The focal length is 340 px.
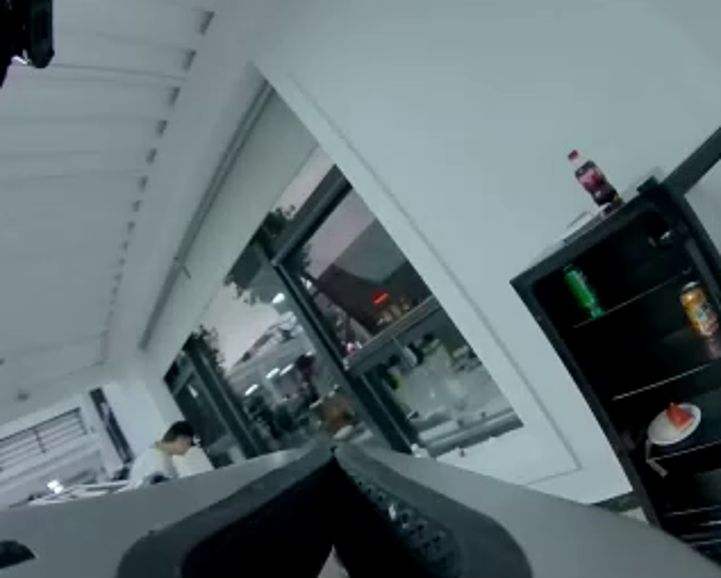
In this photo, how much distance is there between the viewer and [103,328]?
3.141 m

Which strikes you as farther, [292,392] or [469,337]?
[292,392]

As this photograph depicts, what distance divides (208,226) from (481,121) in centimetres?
192.1

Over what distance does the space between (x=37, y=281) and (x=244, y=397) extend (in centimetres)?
192.8

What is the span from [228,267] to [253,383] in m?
0.929

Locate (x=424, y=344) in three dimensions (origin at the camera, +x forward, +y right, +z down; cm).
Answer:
(169.3, 31.8, 27.7)

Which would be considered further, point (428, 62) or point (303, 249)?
point (303, 249)

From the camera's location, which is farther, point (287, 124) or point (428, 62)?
point (287, 124)

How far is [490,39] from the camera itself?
93.0cm

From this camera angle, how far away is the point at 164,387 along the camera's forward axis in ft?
11.202

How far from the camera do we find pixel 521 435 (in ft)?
4.439

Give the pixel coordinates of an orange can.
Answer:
[703,310]

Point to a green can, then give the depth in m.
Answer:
(583, 292), 0.763 m

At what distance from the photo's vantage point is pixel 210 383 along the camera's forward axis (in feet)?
9.349

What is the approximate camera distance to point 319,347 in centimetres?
195.4

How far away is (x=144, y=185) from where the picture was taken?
212.4 centimetres

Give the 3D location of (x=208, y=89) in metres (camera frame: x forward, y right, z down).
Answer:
(1.619, -0.823, -1.099)

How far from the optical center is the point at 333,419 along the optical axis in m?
2.141

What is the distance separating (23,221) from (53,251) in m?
0.400
